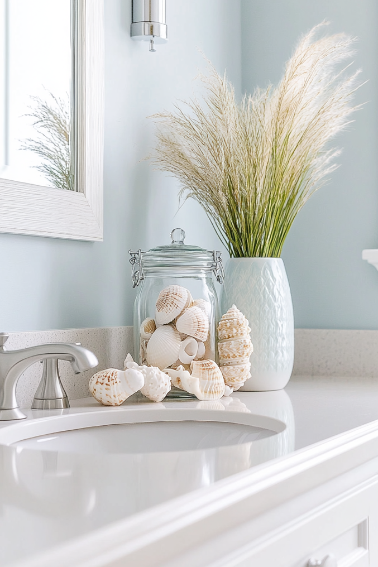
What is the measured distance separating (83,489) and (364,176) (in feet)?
4.45

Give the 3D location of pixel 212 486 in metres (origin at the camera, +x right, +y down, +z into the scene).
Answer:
(0.02, 0.16, 0.57)

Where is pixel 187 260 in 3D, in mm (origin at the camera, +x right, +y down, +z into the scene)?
(-2, -41, 1278)

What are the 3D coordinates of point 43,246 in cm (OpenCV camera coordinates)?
(-24, -6, 117)

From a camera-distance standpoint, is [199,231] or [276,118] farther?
[199,231]

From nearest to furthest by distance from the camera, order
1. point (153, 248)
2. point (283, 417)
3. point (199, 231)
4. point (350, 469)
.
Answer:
point (350, 469)
point (283, 417)
point (153, 248)
point (199, 231)

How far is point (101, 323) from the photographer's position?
132 cm

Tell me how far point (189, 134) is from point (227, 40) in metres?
0.55

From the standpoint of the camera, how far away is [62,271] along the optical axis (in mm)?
1215

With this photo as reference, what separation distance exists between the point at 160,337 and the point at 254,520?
1.96ft

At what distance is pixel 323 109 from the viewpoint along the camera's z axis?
4.65ft

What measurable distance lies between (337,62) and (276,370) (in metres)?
0.82

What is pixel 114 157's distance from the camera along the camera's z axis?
1.37m

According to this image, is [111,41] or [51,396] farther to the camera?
[111,41]

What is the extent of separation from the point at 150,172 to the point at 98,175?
22cm

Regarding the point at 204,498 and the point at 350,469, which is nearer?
the point at 204,498

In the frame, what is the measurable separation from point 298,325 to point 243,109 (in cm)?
61

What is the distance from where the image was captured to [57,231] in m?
1.17

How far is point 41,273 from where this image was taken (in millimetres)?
1167

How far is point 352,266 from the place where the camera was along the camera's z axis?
5.76ft

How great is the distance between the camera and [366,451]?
84cm

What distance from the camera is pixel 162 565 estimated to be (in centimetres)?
49

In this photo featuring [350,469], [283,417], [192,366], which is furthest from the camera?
[192,366]
